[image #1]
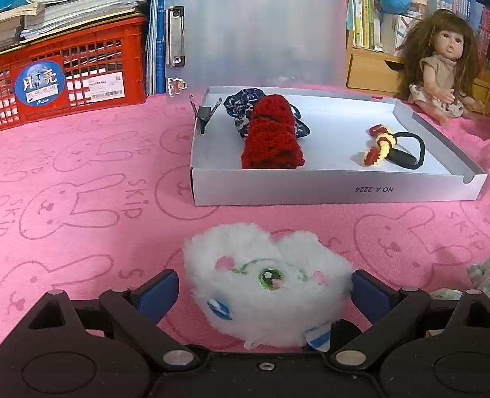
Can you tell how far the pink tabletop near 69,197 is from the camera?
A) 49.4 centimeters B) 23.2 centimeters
B
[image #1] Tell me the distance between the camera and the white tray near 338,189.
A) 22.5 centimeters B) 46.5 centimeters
A
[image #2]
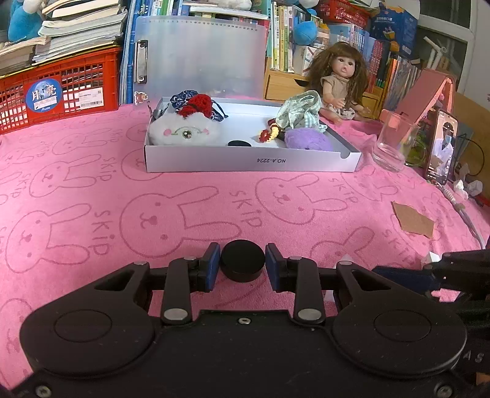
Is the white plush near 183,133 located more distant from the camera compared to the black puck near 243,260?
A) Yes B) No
A
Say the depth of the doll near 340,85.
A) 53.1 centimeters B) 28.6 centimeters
A
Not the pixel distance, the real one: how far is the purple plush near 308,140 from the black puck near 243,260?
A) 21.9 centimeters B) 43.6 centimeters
A
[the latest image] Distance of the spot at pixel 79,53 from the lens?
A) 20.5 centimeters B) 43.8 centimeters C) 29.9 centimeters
C
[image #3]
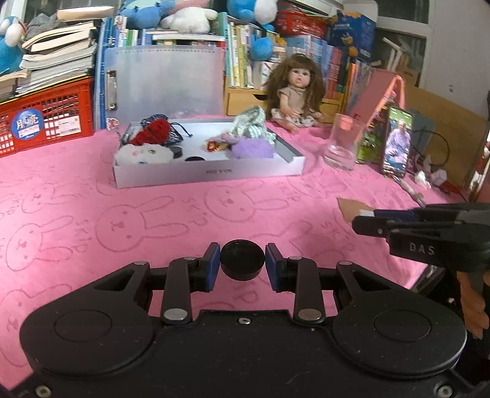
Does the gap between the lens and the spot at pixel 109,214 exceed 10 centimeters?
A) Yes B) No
A
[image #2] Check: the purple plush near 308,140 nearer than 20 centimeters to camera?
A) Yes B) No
B
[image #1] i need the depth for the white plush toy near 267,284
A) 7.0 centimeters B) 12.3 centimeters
B
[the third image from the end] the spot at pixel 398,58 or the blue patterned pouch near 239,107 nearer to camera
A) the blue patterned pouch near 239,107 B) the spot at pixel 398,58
A
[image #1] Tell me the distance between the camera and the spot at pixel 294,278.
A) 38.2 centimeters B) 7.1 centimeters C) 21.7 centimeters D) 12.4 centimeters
D
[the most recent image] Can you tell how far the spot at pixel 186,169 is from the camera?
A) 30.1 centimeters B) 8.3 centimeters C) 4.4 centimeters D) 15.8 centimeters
A
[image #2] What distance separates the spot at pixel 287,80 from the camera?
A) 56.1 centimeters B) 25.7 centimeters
A
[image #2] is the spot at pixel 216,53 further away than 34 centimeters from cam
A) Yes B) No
A
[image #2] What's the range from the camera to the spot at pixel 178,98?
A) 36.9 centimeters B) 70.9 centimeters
A
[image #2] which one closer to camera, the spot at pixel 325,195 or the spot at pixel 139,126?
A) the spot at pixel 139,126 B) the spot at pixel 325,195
B
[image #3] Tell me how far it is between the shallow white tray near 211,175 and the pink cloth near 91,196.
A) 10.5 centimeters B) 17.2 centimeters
B
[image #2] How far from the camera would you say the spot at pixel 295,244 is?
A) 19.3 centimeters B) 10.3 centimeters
A
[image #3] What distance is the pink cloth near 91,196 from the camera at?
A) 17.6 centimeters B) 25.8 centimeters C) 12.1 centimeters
B
